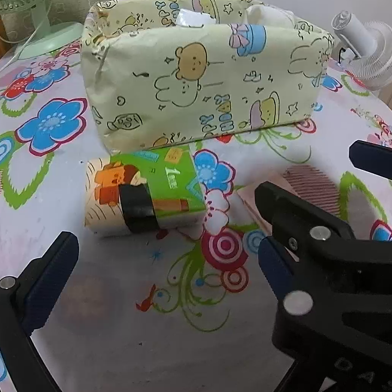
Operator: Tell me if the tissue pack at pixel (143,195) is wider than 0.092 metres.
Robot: No.
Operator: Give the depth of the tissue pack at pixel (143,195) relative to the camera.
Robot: 13.2 centimetres, roughly.
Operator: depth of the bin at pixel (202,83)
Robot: About 14.0 centimetres.
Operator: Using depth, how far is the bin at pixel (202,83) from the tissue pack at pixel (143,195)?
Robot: That's roughly 7.8 centimetres.
